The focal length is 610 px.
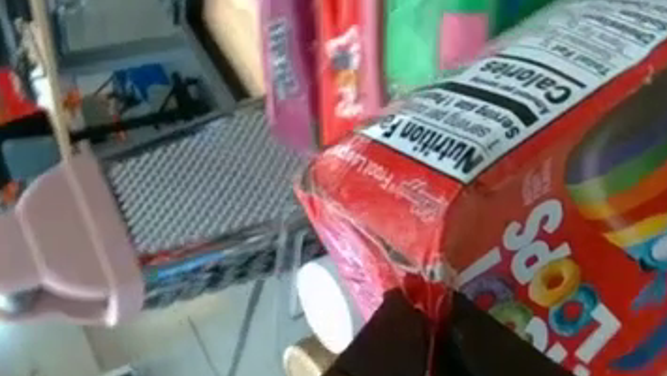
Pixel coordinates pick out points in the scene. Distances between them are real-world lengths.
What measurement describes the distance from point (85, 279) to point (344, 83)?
0.167 meters

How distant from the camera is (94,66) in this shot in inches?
105.93

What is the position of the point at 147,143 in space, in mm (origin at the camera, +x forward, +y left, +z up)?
(316, 94, 22)

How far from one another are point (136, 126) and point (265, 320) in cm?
125.8

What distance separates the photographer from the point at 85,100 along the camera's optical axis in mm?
3105

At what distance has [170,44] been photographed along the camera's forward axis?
283.1 cm

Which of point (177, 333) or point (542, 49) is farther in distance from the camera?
point (177, 333)

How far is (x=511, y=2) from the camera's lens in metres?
0.135

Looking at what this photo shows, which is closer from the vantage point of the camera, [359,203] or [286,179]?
[359,203]

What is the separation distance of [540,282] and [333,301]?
16.7 centimetres

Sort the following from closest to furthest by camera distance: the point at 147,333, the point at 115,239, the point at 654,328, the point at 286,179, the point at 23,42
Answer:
the point at 654,328 → the point at 115,239 → the point at 286,179 → the point at 23,42 → the point at 147,333

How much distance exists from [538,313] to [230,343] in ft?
13.867

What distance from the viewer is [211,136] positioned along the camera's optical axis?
1.064 feet

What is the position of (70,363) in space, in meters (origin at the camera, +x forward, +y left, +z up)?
(4.804, 2.045, -1.375)

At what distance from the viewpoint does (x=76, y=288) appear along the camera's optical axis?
0.926ft

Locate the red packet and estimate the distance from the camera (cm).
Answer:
[651,196], 11.9 cm

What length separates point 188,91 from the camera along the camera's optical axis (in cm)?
322.7

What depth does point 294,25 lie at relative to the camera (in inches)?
7.72
